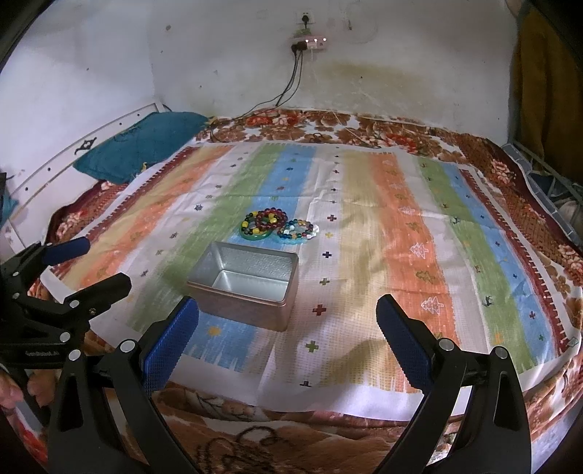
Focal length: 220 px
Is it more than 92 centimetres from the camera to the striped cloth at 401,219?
No
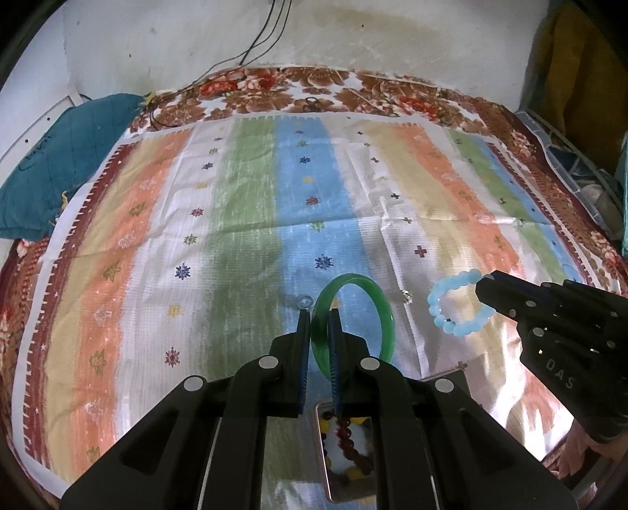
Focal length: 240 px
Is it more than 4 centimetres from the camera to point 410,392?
Yes
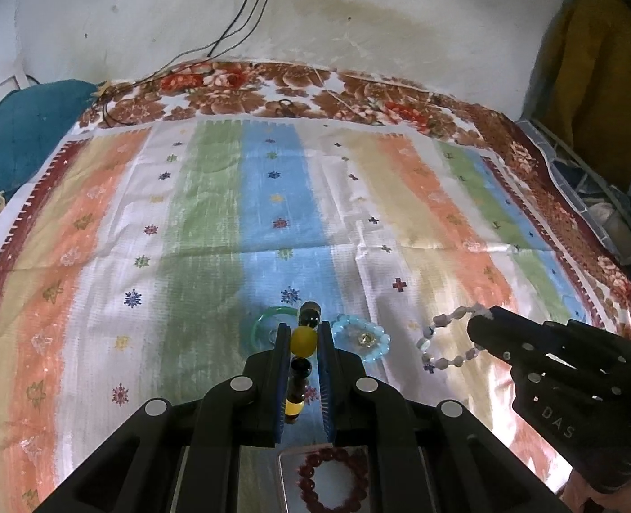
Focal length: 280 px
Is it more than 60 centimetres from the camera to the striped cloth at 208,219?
No
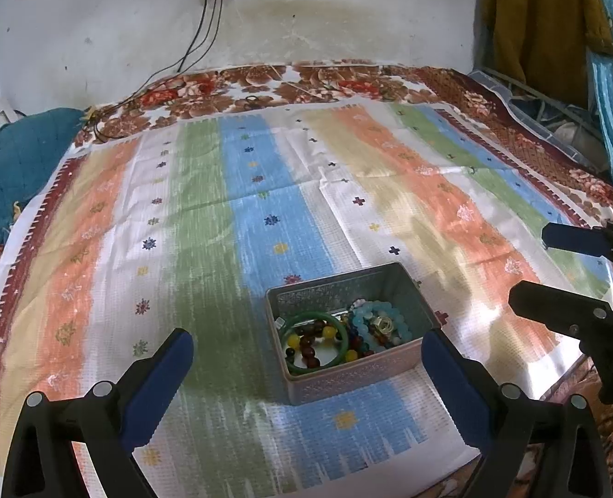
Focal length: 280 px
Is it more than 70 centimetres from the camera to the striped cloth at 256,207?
No
